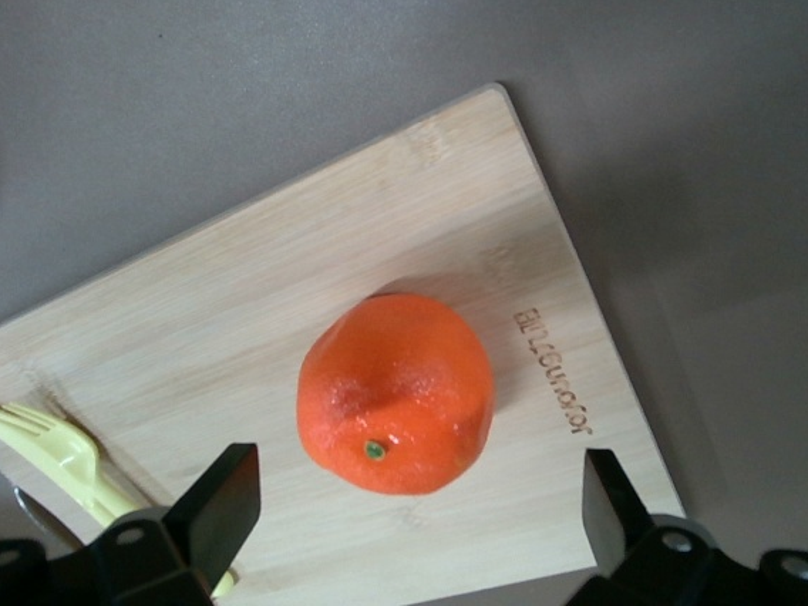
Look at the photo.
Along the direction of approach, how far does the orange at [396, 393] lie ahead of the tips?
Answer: 0.6 inches
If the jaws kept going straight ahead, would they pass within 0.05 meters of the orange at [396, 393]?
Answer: yes
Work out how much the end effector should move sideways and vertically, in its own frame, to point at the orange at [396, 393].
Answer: left 0.4 inches, then up 0.8 inches
